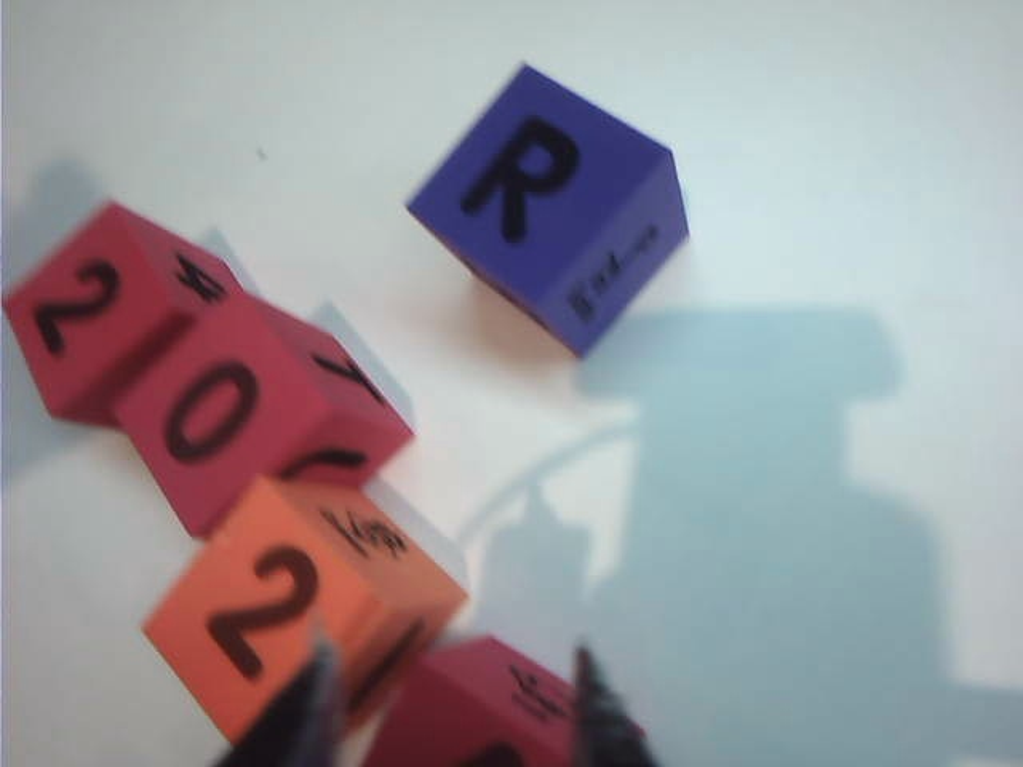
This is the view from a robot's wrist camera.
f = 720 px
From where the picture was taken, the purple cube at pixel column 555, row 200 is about 17.9 cm away.
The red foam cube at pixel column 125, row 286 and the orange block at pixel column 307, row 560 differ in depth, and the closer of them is the orange block.
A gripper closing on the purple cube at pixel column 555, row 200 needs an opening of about 6.5 cm.
